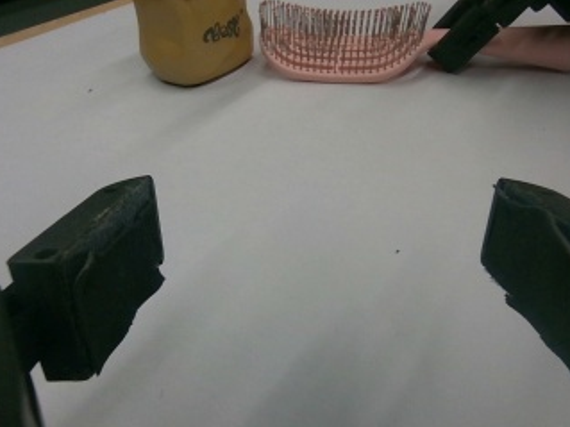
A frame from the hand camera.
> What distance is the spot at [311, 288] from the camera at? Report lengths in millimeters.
155 millimeters
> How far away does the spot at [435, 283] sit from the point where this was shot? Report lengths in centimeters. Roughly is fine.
15 centimeters
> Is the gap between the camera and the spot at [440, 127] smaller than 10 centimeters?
No
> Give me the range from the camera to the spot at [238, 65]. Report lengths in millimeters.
292 millimeters
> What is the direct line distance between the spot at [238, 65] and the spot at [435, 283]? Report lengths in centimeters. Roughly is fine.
22 centimeters
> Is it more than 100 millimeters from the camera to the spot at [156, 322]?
Yes
